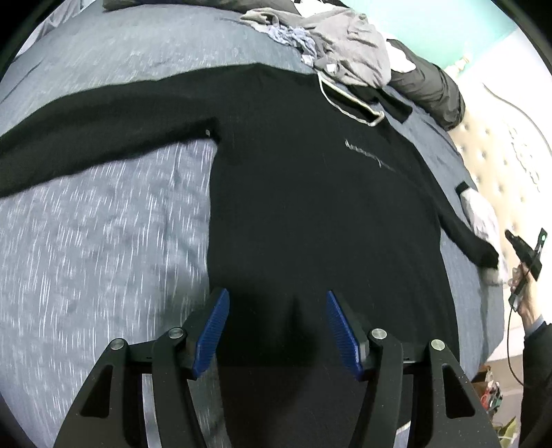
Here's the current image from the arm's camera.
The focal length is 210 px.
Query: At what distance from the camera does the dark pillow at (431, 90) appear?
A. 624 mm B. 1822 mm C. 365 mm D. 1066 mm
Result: A
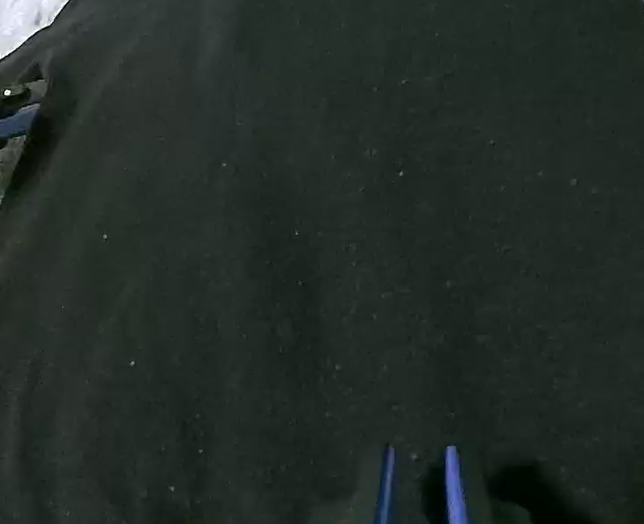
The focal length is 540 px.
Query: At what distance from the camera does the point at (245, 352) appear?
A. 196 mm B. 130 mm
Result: A
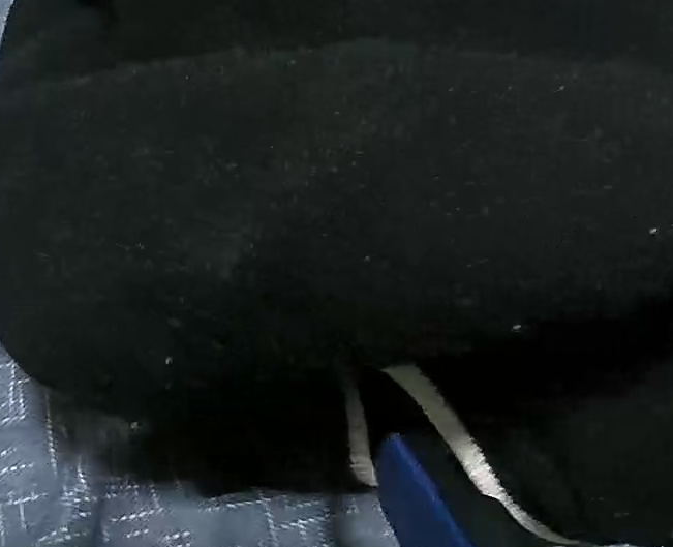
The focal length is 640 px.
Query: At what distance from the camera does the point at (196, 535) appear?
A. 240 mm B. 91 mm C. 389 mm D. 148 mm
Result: D
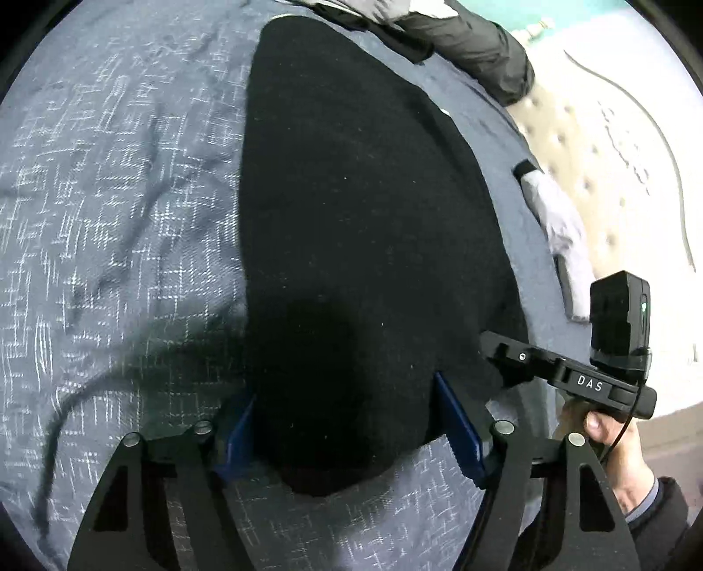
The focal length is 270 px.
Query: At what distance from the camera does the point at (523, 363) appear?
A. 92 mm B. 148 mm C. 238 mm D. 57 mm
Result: B
